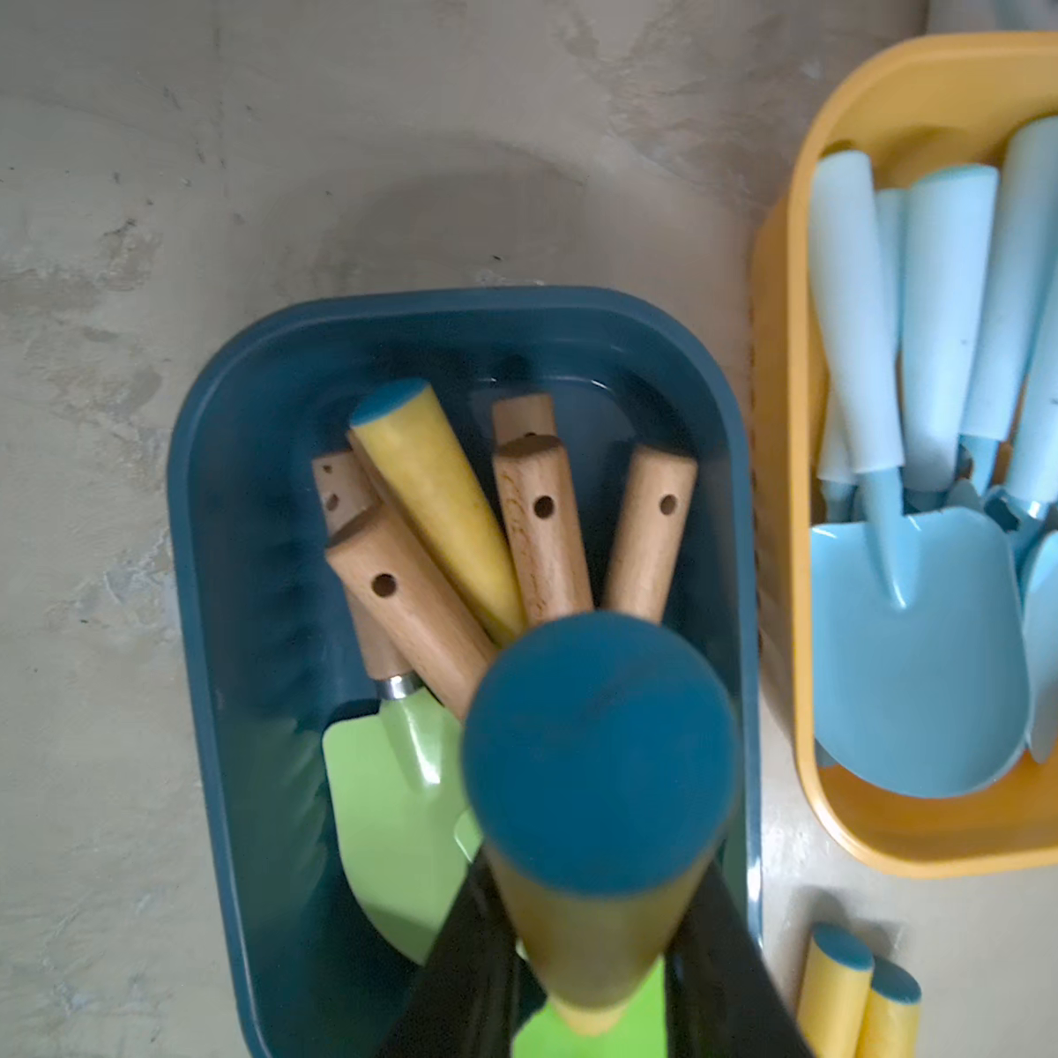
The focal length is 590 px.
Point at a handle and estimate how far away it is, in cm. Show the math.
Pixel: (660, 472)
Opposite edges: (617, 526), (680, 542)
Size in pixels = √((680 − 617)² + (542 − 526)²) = 65 px
Real size ≈ 2.1 cm
Depth = focal length × real size / size in pixels = 590 × 2.1 / 65 = 19.1 cm
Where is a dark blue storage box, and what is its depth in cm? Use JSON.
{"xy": [519, 350], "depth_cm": 20.0}
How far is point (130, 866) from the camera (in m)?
0.235
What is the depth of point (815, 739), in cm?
20.4
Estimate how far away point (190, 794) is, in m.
0.234
